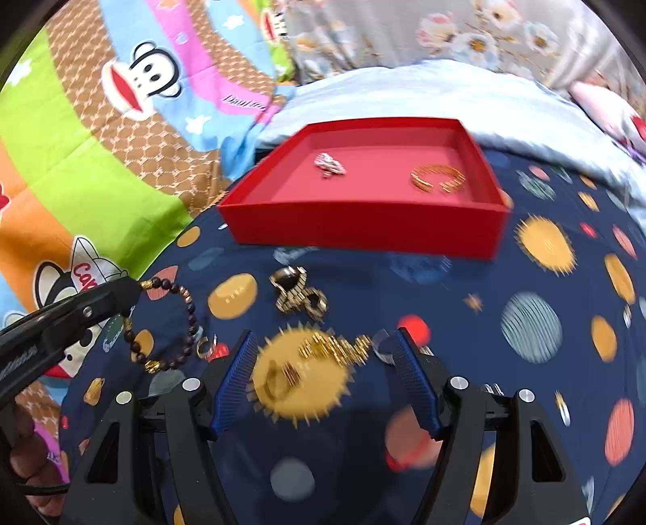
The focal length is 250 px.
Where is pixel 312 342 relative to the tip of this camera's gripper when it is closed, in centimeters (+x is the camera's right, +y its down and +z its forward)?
(-0.9, 1.0, 3.1)

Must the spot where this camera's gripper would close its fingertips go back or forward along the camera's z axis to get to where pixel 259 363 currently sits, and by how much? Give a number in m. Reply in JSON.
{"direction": "forward", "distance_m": 0.028}

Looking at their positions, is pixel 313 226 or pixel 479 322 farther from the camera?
pixel 313 226

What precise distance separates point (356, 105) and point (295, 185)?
0.916 feet

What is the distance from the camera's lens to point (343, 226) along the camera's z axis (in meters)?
0.187

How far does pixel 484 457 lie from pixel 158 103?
2.094ft

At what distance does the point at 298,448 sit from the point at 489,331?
0.137 meters

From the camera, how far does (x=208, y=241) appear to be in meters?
0.270

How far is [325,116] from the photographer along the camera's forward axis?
40.3cm

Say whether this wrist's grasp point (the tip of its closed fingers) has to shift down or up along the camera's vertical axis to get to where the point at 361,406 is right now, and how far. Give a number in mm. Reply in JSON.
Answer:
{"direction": "down", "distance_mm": 40}

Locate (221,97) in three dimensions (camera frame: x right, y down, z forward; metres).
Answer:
(-0.244, -0.414, 0.451)

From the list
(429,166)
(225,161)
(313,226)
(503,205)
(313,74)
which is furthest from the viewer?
(313,74)

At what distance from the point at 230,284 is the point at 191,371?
8.4 cm

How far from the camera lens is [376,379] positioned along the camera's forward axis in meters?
0.135

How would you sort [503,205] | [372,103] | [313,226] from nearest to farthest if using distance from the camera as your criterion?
[503,205] → [313,226] → [372,103]

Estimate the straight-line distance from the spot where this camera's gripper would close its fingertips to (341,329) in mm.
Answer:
35

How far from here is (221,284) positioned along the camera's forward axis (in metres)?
0.214

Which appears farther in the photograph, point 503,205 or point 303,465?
point 503,205

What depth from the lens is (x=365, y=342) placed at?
0.152 m

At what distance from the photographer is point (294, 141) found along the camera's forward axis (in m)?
0.326

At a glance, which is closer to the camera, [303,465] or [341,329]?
[303,465]

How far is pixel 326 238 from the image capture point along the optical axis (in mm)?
202

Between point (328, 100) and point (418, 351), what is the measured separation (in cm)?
58.4

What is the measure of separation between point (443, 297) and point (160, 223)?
0.346 metres

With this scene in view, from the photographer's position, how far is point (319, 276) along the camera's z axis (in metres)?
0.194

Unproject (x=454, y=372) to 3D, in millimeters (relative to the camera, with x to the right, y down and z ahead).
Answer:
(76, 59, 125)

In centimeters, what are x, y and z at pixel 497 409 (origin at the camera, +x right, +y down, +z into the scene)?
(5.8, 4.7, 6.0)
